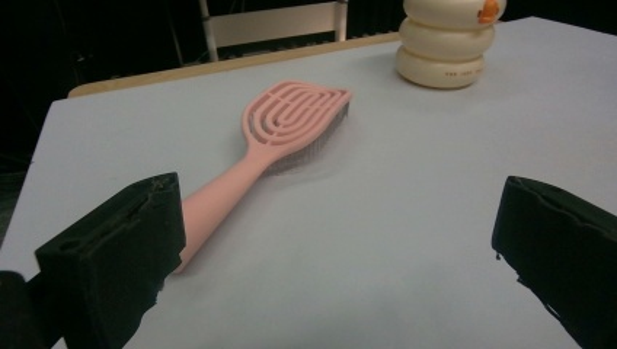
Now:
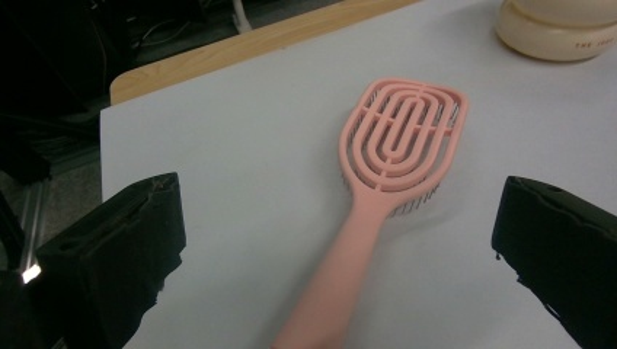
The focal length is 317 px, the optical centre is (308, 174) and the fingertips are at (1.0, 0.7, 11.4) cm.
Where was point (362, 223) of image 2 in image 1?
[248, 163]
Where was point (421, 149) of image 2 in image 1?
[307, 118]
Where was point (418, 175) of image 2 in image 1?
[301, 133]
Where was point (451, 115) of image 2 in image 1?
[336, 101]
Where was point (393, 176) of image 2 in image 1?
[282, 135]
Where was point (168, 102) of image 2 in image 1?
[116, 99]
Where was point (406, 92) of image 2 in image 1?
[307, 89]
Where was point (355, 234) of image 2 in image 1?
[240, 169]
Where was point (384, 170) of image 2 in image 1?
[276, 132]
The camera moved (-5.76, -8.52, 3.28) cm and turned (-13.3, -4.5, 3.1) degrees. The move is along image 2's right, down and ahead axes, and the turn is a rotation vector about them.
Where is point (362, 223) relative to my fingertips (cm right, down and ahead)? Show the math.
Match in image 1: (248, 163)
Lens distortion: small
With the camera's turn undone = (248, 163) rotated by (13.3, 4.5, -3.1) degrees = (269, 91)
Disparity in y = 91 - 223 = -132 px
Pixels from centre = 91 - 174 = -83 px
Depth = (focal length * move down - pixels from centre * move ahead) / disparity = (317 * (-8.52) - (-83) * 3.28) / (-132) = (-2700.84 - (-272.24)) / (-132) = -2428.6 / (-132) = 18.4 cm
Right of the camera = (x - centre x) * depth / focal length = (362 - 308) * 18.4 / 317 = 3.1 cm
Down from the camera = (y - centre y) * depth / focal length = (223 - 174) * 18.4 / 317 = 2.8 cm
From the fingertips = (right, down, depth) - fingertips = (3.1, 2.8, 18.4) - (1.0, 0.7, 11.4) = (2.1, 2.1, 7.0) cm
Would the fingertips close on that exact spot? no
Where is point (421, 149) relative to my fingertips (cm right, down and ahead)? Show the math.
Match in image 1: (307, 118)
Lens distortion: small
With the camera's turn undone = (307, 118) rotated by (13.3, 4.5, -3.1) degrees = (328, 37)
Disparity in y = 37 - 149 = -112 px
Pixels from centre = 37 - 174 = -137 px
Depth = (focal length * move down - pixels from centre * move ahead) / disparity = (317 * (-8.52) - (-137) * 3.28) / (-112) = (-2700.84 - (-449.36)) / (-112) = -2251.48 / (-112) = 20.1 cm
Right of the camera = (x - centre x) * depth / focal length = (421 - 308) * 20.1 / 317 = 7.2 cm
Down from the camera = (y - centre y) * depth / focal length = (149 - 174) * 20.1 / 317 = -1.6 cm
From the fingertips = (right, down, depth) - fingertips = (7.2, -1.6, 20.1) - (1.0, 0.7, 11.4) = (6.2, -2.3, 8.7) cm
Would the fingertips close on that exact spot? no
